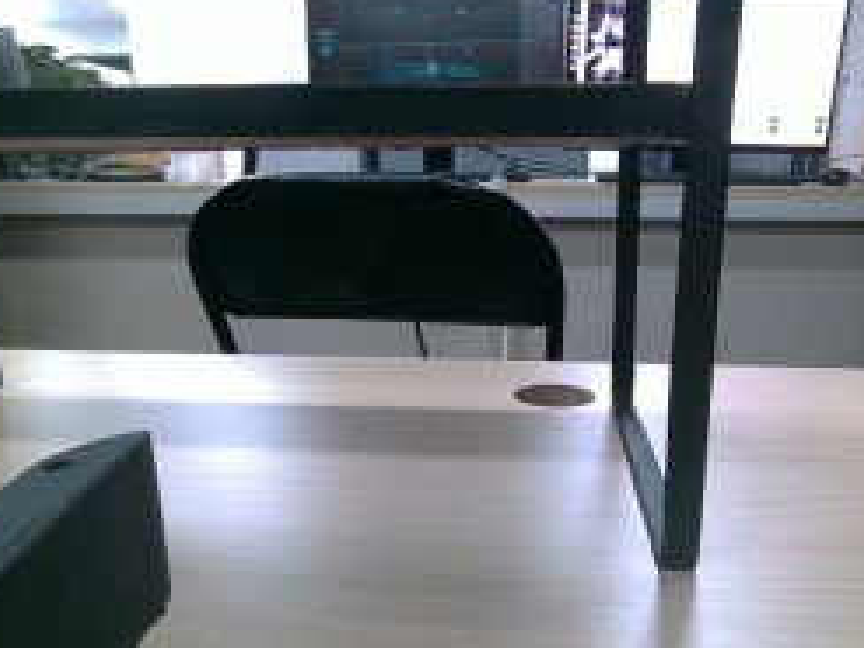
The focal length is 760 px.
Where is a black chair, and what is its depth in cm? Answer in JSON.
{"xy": [372, 250], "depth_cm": 80.9}
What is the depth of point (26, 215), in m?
1.550
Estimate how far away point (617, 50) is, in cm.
170.1
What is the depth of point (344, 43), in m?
1.754
